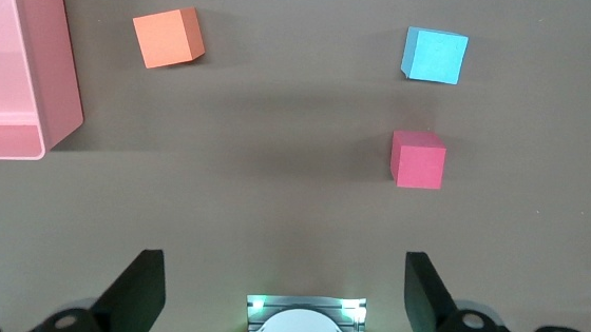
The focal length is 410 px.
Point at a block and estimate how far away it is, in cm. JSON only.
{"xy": [169, 36], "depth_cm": 49.1}
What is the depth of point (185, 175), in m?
0.605
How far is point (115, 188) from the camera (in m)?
0.613
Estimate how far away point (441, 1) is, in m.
0.530
